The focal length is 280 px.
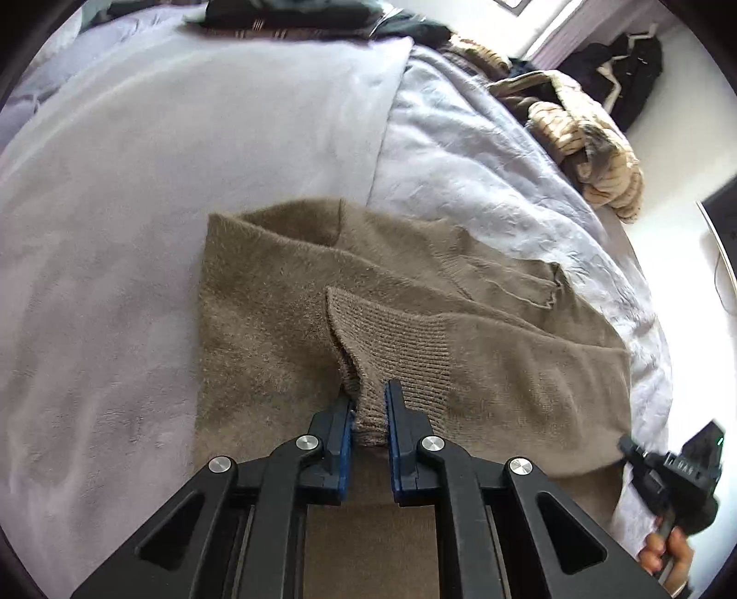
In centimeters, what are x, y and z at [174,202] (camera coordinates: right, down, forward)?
(-13.0, -7.3, 14.4)

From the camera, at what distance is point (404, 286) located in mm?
174

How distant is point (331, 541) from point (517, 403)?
148 millimetres

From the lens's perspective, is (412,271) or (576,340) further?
(576,340)

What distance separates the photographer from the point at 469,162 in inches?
11.21

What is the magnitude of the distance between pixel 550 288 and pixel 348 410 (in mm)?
229

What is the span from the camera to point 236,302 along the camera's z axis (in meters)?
0.144

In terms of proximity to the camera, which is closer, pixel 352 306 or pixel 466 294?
pixel 352 306

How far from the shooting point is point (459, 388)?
156 mm

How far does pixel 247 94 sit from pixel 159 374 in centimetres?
25.4

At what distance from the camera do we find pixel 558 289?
0.773 ft

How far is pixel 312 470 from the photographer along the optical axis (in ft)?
0.232

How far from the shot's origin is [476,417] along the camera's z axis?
155 millimetres

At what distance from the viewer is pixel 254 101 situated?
0.639ft

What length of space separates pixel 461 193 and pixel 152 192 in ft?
0.860

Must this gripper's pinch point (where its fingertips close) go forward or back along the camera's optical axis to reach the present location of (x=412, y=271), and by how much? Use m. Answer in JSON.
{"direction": "forward", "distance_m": 0.059}

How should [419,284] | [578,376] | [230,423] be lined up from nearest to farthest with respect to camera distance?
[230,423], [419,284], [578,376]

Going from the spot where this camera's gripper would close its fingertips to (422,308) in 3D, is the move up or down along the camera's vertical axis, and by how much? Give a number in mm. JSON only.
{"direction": "up", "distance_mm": 37}

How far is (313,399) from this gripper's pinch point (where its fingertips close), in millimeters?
29

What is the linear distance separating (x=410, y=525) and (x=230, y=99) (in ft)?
1.148

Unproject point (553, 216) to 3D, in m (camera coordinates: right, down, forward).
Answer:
(0.233, -0.123, 0.296)

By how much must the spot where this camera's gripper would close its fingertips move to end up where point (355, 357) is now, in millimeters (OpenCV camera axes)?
(-8, -13, 4)

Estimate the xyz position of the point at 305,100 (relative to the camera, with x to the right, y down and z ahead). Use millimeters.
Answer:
(-67, -213, 223)

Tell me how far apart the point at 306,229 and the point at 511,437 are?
0.192 m

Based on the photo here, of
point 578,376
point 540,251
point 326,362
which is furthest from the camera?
point 540,251

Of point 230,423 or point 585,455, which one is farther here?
point 585,455

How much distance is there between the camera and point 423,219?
0.221m
